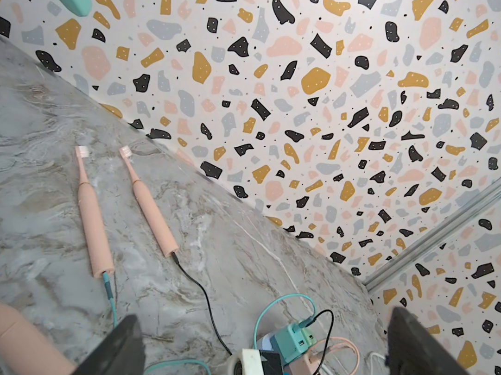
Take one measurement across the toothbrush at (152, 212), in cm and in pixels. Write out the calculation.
Real span ~ 20.8 cm
Opposite edges: (120, 149), (173, 254)
Span in pixels = sqrt((173 - 120)**2 + (254 - 149)**2) = 118 px
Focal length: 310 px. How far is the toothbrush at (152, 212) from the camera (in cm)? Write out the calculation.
Distance from the camera = focal length * real span / span in pixels = 310 * 20.8 / 118 = 54.6 cm
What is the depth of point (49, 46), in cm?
60.3
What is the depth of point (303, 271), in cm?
77.4
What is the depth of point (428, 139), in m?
0.82
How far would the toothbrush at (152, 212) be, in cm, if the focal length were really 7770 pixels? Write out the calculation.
Distance from the camera = focal length * real span / span in pixels = 7770 * 20.8 / 118 = 1369.6 cm
